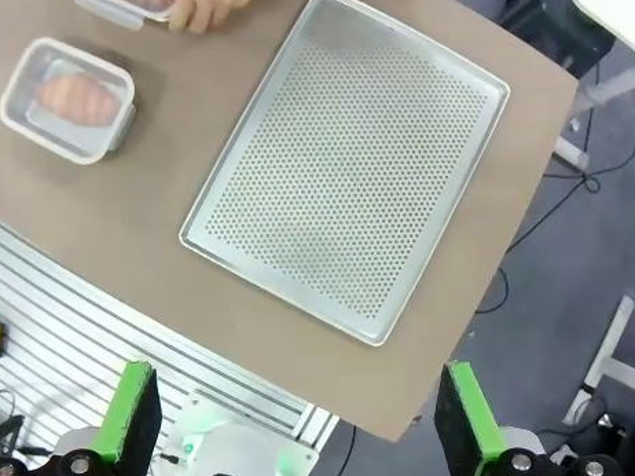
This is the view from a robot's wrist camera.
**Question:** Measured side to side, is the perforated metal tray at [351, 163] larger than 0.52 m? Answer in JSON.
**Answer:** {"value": false}

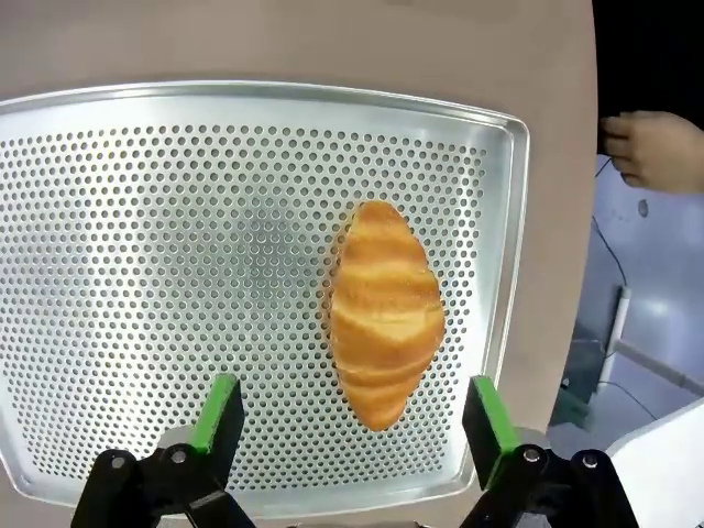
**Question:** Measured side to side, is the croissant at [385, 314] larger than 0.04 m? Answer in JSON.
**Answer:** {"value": true}

